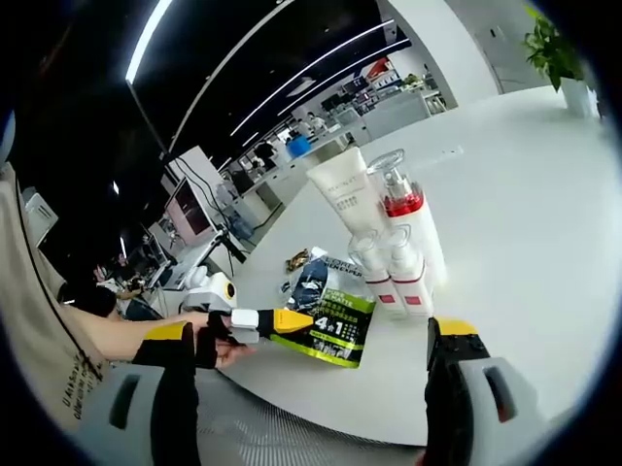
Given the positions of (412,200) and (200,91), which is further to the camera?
(200,91)

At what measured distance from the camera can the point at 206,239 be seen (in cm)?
69.2

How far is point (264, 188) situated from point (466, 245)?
3620mm

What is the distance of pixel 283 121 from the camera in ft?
15.118

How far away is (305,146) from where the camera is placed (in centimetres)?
273.1

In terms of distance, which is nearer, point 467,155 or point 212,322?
point 212,322

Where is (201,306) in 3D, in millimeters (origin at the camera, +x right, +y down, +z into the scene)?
(-141, 97, 227)

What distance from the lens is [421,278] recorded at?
5.93 inches

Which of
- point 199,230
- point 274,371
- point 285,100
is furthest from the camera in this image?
point 285,100

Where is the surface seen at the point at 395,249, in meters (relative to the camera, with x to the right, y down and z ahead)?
(0.066, 0.014, 0.148)

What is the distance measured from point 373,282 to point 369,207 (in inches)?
2.83

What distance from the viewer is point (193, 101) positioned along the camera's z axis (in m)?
2.417

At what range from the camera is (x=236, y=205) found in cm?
354.5

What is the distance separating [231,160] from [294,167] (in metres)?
2.943

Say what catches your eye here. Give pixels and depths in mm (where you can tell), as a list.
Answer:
- pump bottle (400, 209): 167 mm
- green sachet (340, 330): 224 mm
- gold sachet (296, 260): 473 mm
- dark blue sachet (311, 276)
- white tube (340, 189): 195 mm
- potted plant (556, 53)

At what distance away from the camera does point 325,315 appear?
23.6 centimetres

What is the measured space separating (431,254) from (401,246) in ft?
0.217

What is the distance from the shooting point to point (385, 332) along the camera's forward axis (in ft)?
0.676
